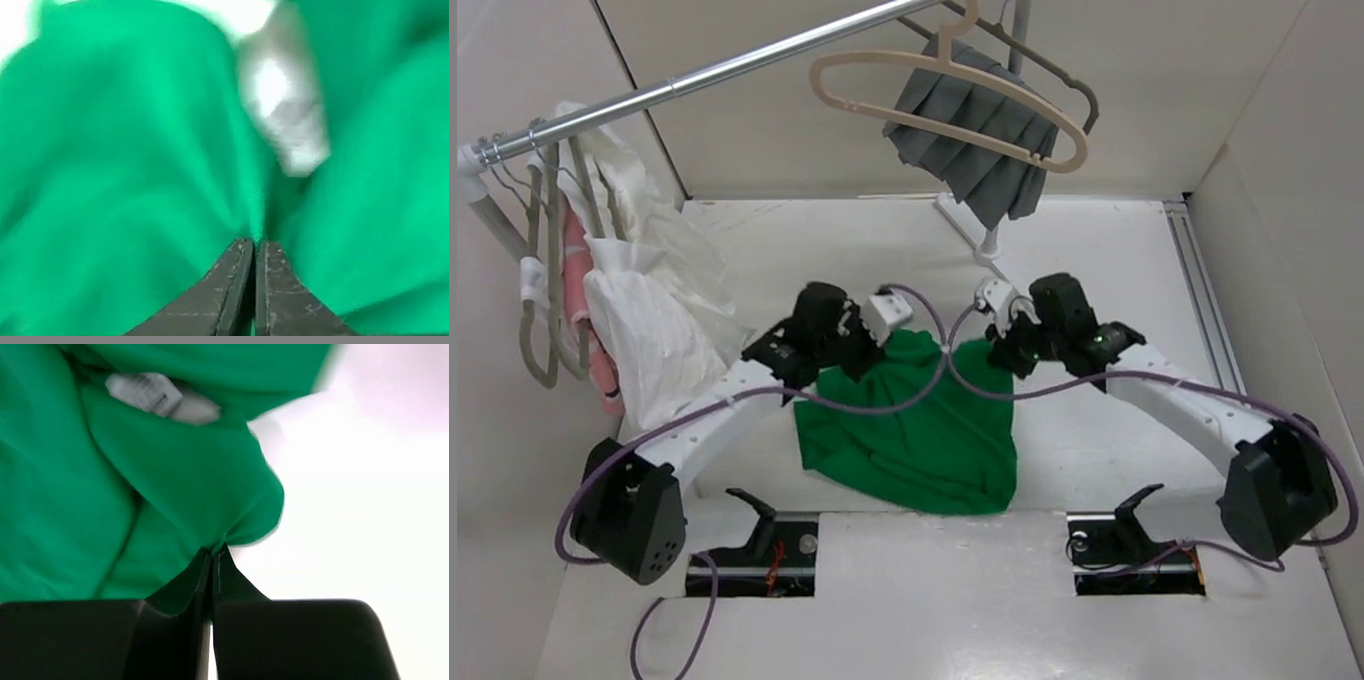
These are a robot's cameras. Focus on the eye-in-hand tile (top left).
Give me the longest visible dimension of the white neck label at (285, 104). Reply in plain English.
Tip to tip, the white neck label at (285, 104) measures about 6.6 cm.
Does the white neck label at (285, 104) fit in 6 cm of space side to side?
Yep.
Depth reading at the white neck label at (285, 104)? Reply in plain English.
From where the picture was taken, the white neck label at (285, 104) is about 20.9 cm away.
